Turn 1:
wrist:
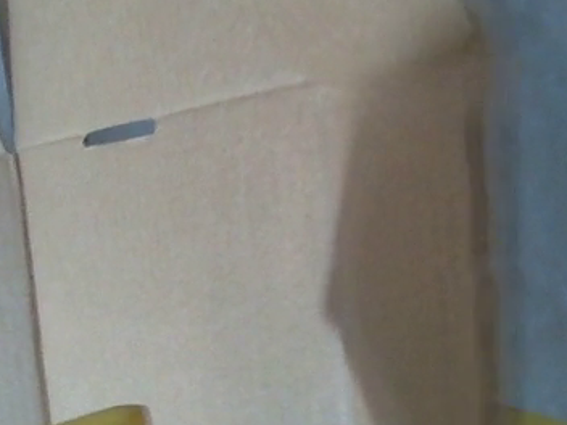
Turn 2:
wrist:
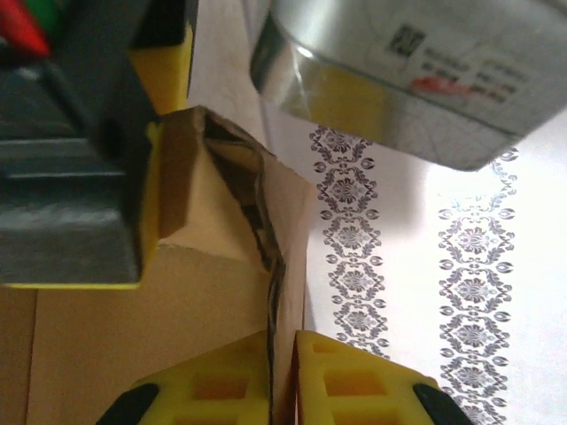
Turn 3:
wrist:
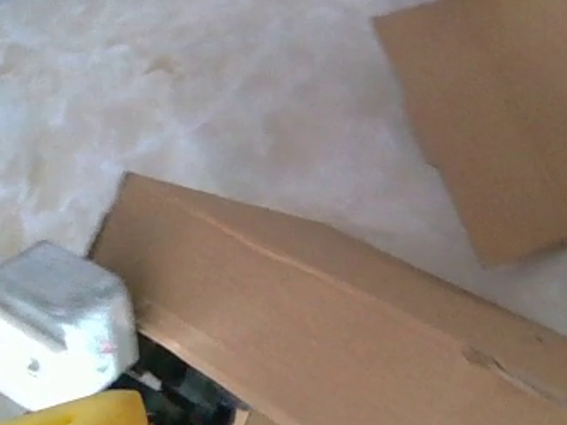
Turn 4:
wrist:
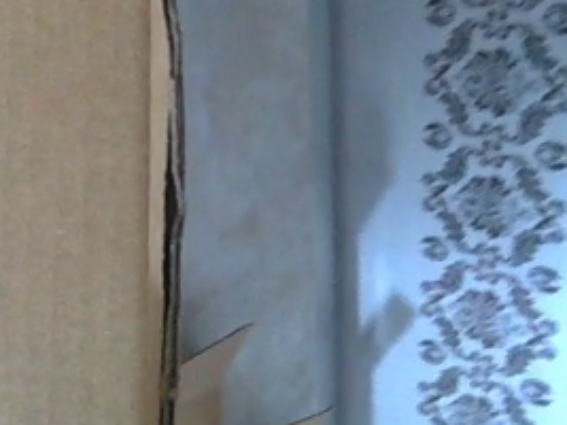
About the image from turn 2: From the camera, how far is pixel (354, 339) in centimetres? 47.3
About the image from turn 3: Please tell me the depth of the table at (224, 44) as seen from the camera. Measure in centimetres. 44.4
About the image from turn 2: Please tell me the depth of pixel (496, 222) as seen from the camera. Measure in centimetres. 34.7
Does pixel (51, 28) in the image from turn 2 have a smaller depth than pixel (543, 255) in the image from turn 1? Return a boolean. True
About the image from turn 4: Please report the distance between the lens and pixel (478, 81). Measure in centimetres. 39.7
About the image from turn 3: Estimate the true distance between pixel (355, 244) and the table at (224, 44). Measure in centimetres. 17.9
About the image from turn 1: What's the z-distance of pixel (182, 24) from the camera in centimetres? 13.0
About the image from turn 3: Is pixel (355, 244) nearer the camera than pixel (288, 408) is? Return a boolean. False
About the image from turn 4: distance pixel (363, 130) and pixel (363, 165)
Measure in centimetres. 1.9
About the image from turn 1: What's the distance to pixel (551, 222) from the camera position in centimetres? 31.8
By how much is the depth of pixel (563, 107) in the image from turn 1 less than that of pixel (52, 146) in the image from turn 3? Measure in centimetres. 18.3
